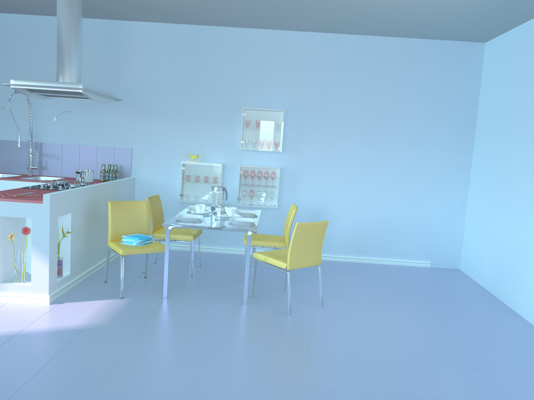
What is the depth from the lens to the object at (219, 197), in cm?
461.5
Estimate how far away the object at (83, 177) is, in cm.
437.7
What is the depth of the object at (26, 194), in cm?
354.5
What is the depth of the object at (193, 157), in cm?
510.0
